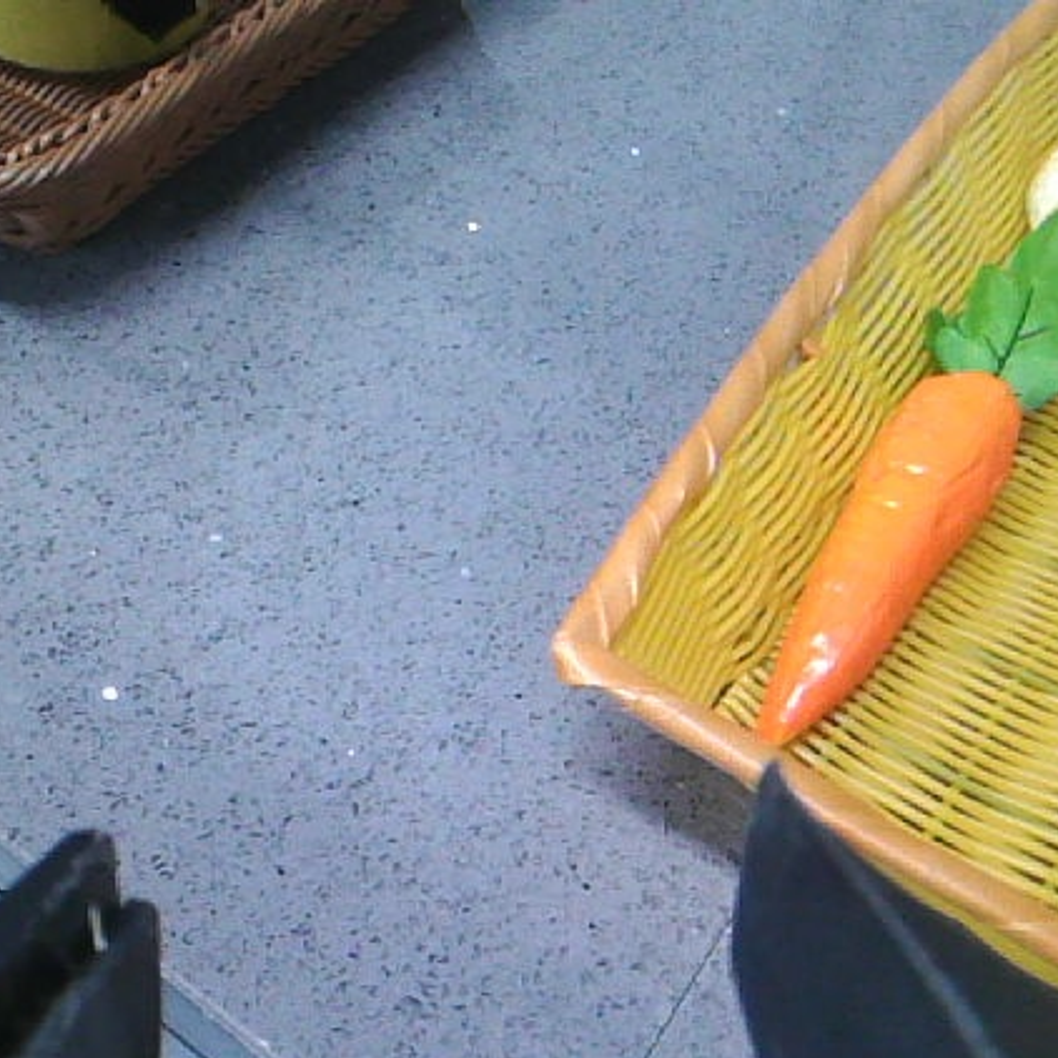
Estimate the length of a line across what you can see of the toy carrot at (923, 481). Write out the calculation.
Physical size ≈ 3.7 cm
Endpoints: (870, 448), (983, 518)
Size in the image = sqrt((983 - 870)^2 + (518 - 448)^2) = 133 px
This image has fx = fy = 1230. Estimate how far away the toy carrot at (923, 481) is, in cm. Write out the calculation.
Distance from the camera = focal length * physical size / size in the image = 1230 * 3.7 / 133 = 34.2 cm
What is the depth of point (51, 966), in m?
0.091
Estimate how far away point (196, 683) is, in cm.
36.1
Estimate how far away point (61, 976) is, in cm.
9.3
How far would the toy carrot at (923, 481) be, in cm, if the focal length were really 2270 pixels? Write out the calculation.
Distance from the camera = focal length * physical size / size in the image = 2270 * 3.7 / 133 = 63.2 cm
